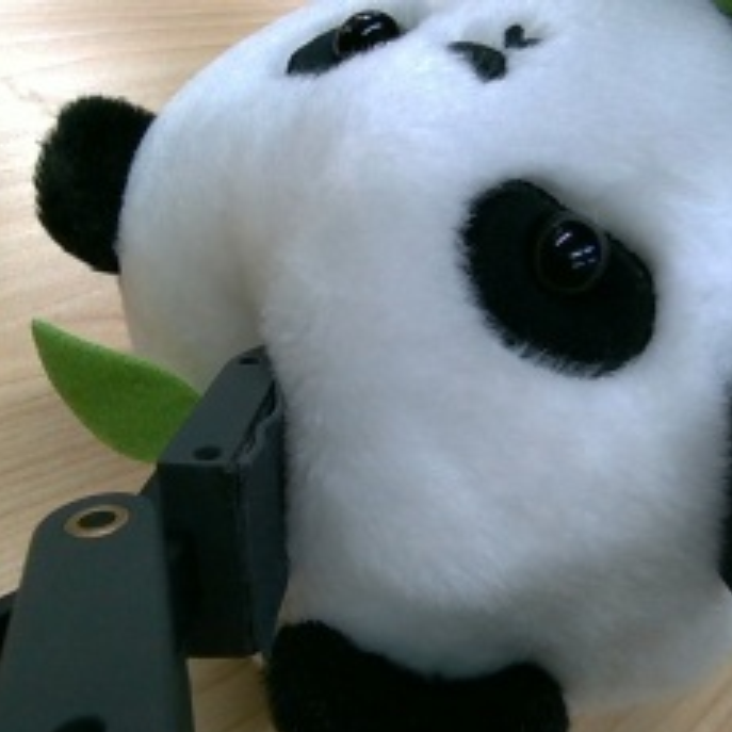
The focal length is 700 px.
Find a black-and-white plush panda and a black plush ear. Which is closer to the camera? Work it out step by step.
Black-and-white plush panda: at (516, 202), depth ≈ 7.1 cm
Black plush ear: at (91, 142), depth ≈ 10.0 cm
Comparison: 7.1 < 10.0
Answer: black-and-white plush panda
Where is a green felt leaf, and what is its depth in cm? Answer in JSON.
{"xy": [129, 397], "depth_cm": 10.8}
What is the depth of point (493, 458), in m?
0.071
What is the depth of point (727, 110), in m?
0.074
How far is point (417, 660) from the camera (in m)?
0.074
